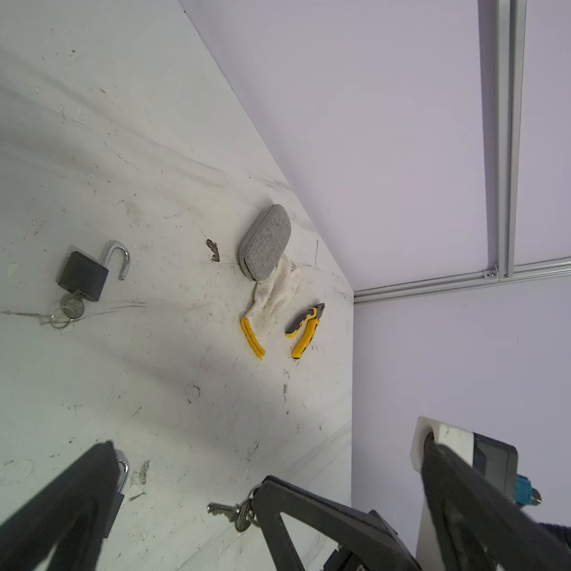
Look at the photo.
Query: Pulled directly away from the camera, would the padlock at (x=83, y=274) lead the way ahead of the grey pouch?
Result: no
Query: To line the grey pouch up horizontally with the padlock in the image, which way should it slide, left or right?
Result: left
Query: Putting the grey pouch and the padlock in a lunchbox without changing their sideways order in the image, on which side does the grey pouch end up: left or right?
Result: right
